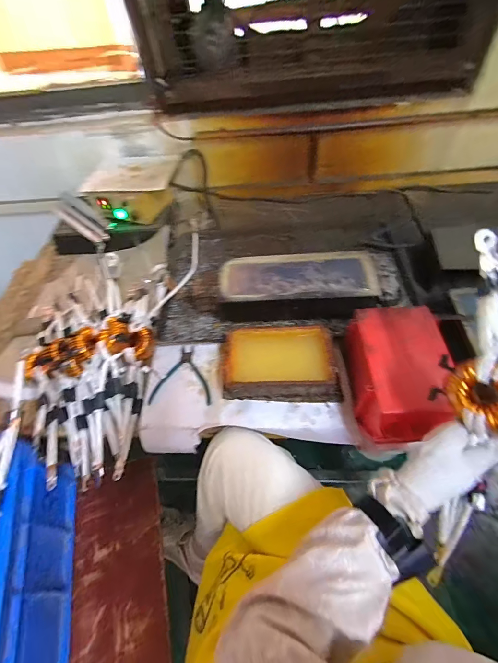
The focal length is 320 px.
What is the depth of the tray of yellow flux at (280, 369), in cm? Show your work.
Opposite edges: (219, 363), (335, 363)
True size across the view ≈ 22.6 cm
Size in pixels = 335 - 219 = 116 px
Depth = focal length * true size / size in pixels = 320 * 22.6 / 116 = 62.3 cm
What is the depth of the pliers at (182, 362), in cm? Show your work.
Opposite edges: (148, 398), (211, 398)
True size across the view ≈ 13.2 cm
Size in pixels = 211 - 148 = 63 px
Depth = focal length * true size / size in pixels = 320 * 13.2 / 63 = 67.0 cm
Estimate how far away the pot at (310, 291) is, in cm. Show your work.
Opposite edges: (219, 292), (400, 282)
True size across the view ≈ 41.7 cm
Size in pixels = sqrt((400 - 219)^2 + (292 - 282)^2) = 181 px
Depth = focal length * true size / size in pixels = 320 * 41.7 / 181 = 73.7 cm
